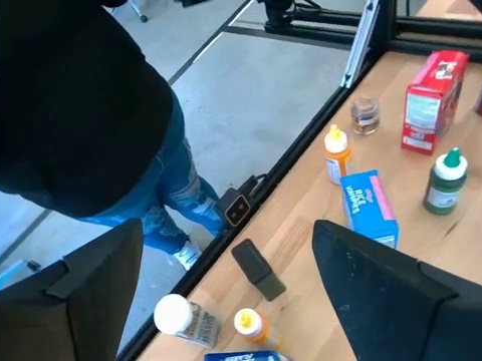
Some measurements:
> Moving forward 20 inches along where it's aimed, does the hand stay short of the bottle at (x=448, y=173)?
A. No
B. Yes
A. No
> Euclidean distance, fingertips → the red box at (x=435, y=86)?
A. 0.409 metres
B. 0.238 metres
A. 0.409 metres
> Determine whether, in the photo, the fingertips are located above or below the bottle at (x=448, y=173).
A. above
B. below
B. below
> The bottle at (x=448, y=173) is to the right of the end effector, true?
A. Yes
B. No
A. Yes
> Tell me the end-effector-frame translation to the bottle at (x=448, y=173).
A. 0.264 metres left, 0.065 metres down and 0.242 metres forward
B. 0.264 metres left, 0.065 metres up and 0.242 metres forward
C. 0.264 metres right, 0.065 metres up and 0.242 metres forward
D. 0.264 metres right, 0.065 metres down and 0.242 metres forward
D. 0.264 metres right, 0.065 metres down and 0.242 metres forward
